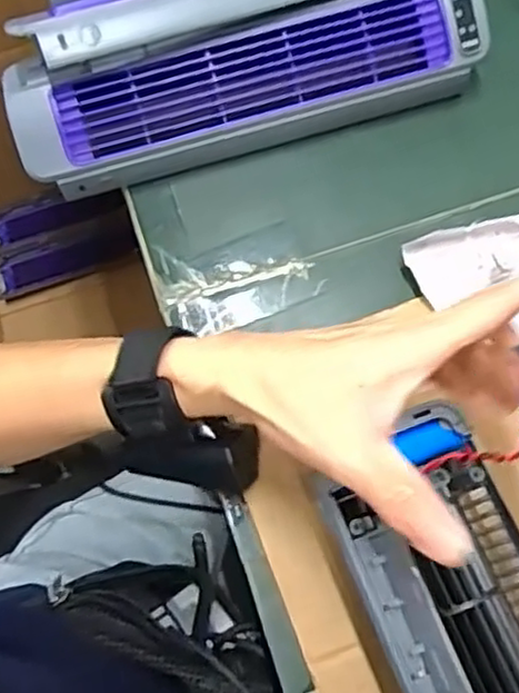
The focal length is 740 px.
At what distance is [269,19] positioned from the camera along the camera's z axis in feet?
1.44

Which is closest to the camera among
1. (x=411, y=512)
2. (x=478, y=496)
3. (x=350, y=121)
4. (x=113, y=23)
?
(x=411, y=512)

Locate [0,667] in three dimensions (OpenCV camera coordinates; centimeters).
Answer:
(-10.4, 12.9, 30.1)

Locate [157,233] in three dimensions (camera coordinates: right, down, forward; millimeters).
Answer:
(-64, -71, 459)

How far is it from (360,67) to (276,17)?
0.06 metres

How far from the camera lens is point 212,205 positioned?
0.47m

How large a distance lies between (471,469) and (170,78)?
0.935 ft

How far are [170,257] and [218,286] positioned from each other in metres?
0.04

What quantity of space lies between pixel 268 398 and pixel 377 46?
260mm

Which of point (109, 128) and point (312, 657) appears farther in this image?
point (109, 128)

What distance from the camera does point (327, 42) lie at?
45.2cm

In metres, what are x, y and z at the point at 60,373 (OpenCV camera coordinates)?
(-0.093, 0.012, 0.346)

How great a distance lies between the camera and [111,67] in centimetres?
43.4

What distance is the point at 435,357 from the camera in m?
0.31

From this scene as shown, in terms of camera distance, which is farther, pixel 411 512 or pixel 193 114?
pixel 193 114

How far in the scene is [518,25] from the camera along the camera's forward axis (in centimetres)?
47.8

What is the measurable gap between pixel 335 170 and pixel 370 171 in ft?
0.07

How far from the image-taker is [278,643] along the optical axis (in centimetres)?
39.6

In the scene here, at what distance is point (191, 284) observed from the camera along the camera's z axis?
1.489 feet

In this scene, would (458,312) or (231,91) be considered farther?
(231,91)

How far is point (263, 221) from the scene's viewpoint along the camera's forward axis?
469 mm

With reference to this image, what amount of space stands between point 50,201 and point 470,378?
0.93 metres

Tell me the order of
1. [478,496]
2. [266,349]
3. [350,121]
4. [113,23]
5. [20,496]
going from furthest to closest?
[20,496] > [350,121] > [113,23] > [478,496] > [266,349]
